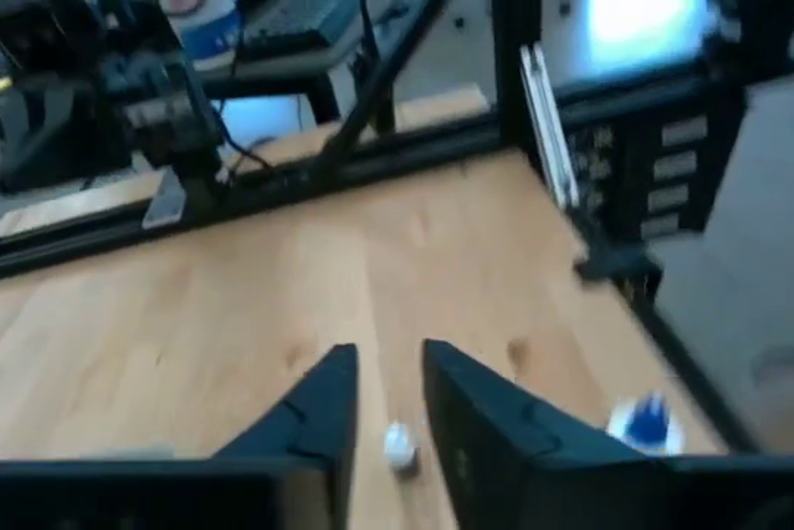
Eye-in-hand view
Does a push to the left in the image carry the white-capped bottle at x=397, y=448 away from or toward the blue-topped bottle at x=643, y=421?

away from

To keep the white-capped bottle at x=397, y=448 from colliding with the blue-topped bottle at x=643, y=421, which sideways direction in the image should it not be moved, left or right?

right

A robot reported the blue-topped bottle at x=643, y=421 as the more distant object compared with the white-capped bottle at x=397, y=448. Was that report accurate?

no

